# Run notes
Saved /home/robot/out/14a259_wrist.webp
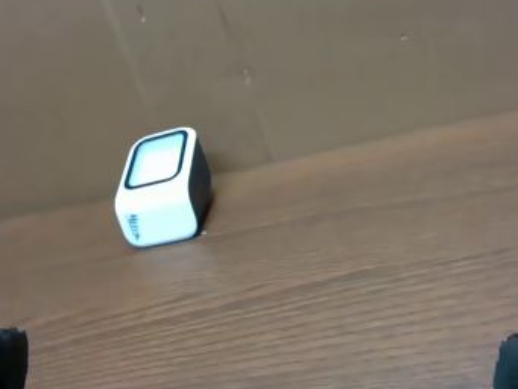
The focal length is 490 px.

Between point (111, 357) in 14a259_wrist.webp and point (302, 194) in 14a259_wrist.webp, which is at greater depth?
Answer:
point (302, 194) in 14a259_wrist.webp
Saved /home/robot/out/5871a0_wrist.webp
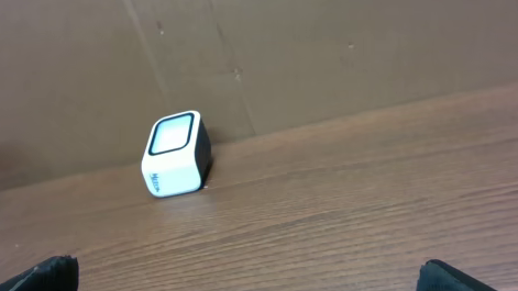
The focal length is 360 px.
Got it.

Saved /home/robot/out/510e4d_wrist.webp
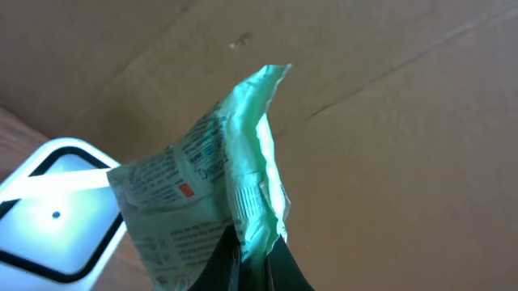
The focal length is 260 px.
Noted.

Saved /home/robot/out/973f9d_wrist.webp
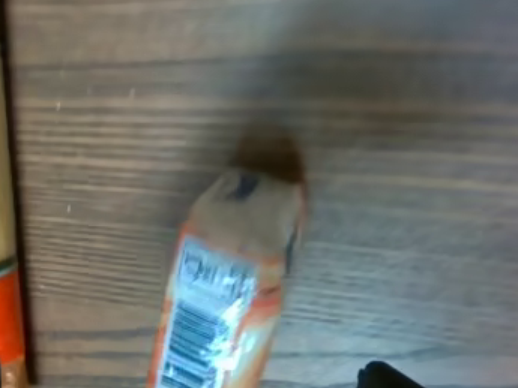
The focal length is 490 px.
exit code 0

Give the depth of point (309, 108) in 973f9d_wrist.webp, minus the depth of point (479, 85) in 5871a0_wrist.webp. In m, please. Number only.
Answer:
-0.408
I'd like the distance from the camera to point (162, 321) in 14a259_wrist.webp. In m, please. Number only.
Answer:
0.432
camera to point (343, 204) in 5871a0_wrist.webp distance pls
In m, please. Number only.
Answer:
0.410
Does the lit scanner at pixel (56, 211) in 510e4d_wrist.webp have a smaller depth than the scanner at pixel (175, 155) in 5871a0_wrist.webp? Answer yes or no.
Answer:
Yes
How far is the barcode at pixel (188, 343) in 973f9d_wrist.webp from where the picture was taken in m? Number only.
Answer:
0.114
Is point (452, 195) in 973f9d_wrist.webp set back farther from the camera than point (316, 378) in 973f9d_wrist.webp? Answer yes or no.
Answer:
No
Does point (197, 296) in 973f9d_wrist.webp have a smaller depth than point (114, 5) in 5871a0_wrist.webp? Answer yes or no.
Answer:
Yes
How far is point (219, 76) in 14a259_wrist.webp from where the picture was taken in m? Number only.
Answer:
0.612
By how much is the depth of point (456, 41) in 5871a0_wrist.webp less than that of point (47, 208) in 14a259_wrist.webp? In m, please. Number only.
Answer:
0.245
